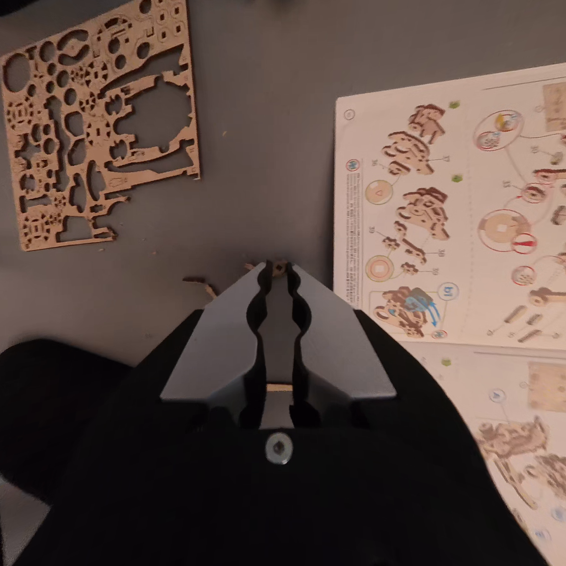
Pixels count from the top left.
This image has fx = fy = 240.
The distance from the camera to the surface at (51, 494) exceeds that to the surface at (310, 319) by 10 centimeters.
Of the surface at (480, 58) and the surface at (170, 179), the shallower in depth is the surface at (480, 58).
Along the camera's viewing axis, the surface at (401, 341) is 15 centimeters out.
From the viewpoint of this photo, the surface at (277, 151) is 16 centimeters away.
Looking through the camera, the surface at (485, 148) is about 13 centimeters away.
